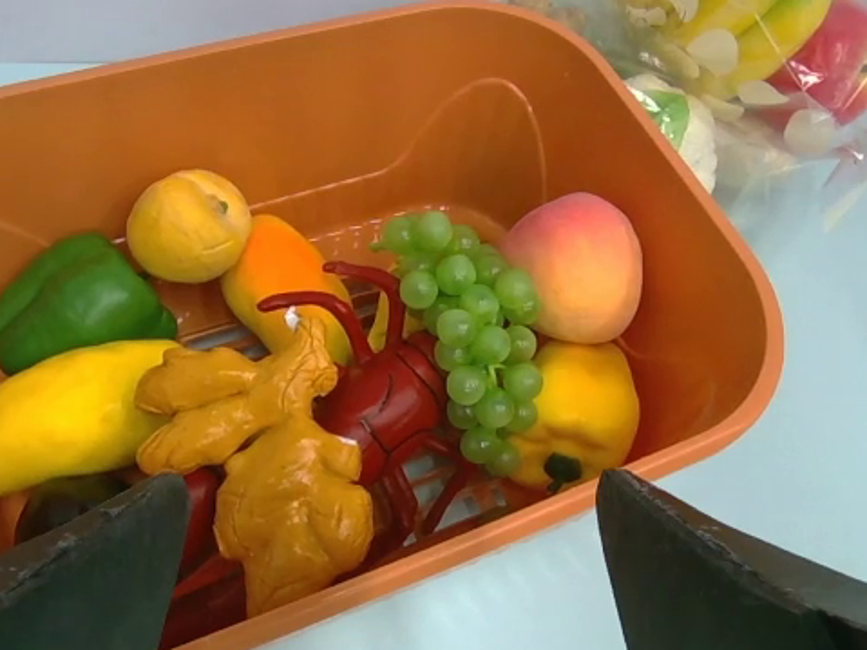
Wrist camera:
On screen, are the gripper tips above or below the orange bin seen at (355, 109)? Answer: below
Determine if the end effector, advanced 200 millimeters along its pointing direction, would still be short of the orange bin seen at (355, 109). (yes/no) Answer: yes
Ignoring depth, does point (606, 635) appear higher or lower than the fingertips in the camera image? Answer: lower
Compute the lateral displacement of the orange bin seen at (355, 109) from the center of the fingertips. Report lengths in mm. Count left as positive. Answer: +22
